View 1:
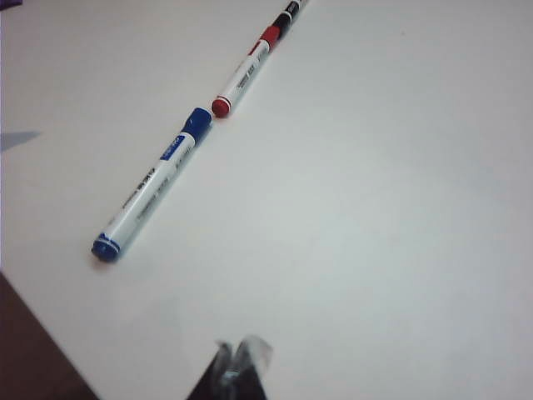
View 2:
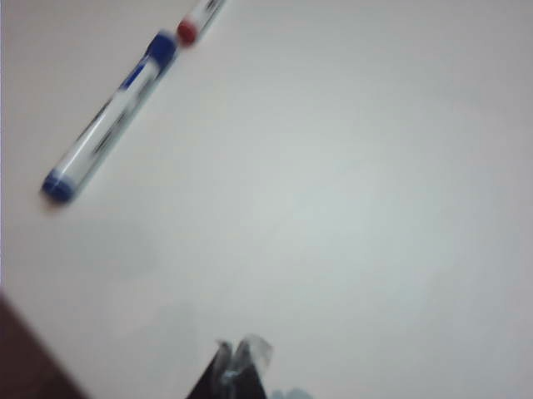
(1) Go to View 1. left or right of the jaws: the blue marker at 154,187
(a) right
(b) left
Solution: b
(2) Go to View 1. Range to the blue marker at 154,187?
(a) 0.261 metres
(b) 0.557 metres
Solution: a
